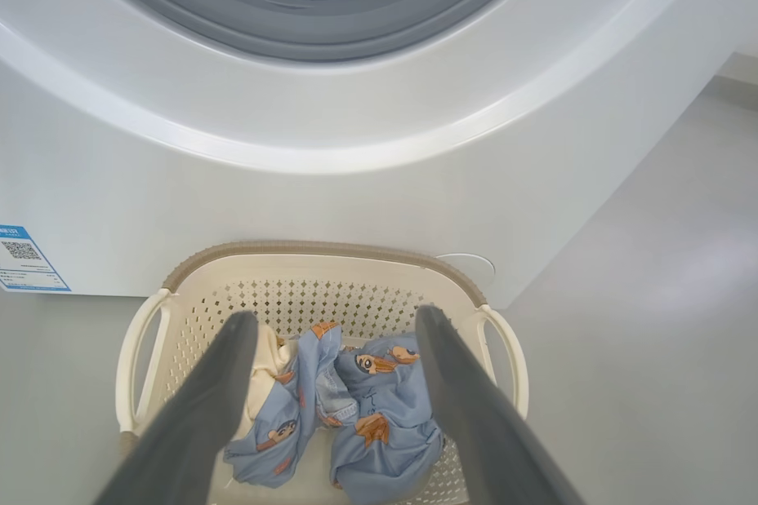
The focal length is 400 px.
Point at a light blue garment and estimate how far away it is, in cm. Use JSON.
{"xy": [378, 471], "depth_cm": 35.6}
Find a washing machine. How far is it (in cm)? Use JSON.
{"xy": [128, 114], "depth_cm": 27.8}
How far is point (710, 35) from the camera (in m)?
0.247
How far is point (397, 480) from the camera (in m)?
0.347
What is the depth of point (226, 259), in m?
0.369
